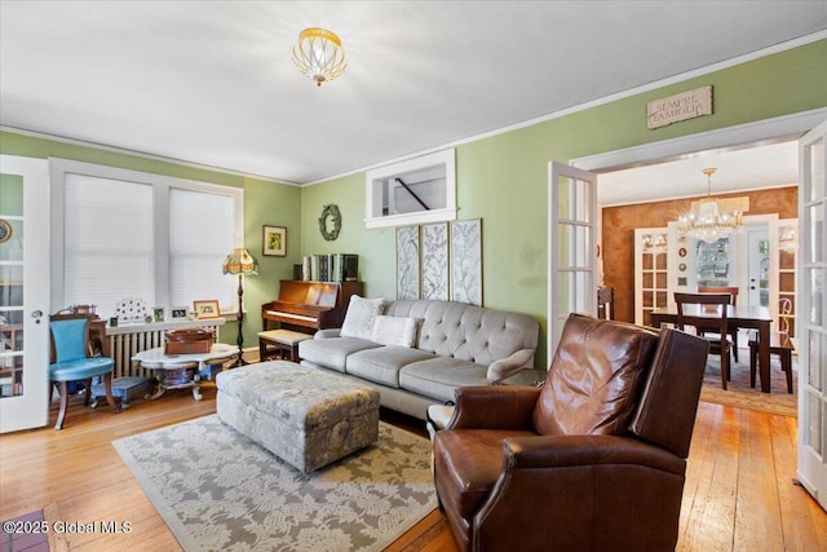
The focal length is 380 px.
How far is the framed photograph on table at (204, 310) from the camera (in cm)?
459.8
